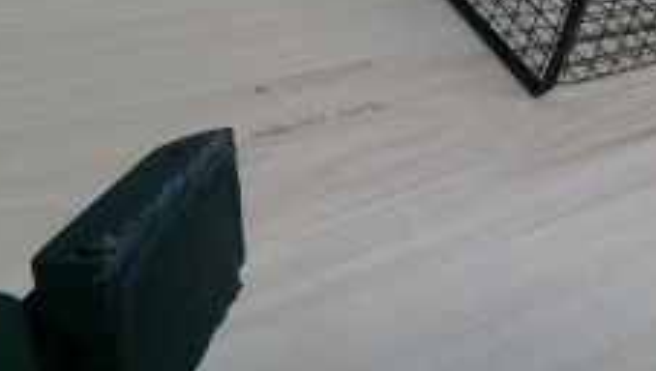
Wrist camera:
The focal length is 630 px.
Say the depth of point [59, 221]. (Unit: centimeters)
Somewhere near 21.4 cm.
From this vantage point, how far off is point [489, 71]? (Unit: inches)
About 10.5 in from the camera.
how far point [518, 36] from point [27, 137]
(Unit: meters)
Approximately 0.205 m.
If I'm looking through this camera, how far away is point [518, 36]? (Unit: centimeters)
About 28.2 cm.
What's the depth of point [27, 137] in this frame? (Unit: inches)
Maybe 9.5 in.
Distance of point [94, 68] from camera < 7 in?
No.
